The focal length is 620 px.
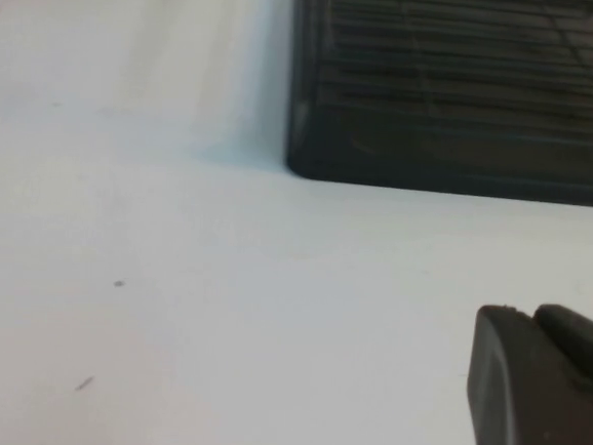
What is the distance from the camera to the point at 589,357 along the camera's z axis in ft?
0.305

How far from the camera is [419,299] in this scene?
315 mm

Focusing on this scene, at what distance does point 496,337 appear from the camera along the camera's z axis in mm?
100

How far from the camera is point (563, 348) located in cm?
9.7

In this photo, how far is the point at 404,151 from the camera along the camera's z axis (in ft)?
1.228

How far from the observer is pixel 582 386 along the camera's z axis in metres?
0.085

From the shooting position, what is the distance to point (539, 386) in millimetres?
84

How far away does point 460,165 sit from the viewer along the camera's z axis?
376 millimetres

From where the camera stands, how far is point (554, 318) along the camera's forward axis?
0.108m

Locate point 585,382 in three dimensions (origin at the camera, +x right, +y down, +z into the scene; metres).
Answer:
(0.040, 0.022, 0.087)
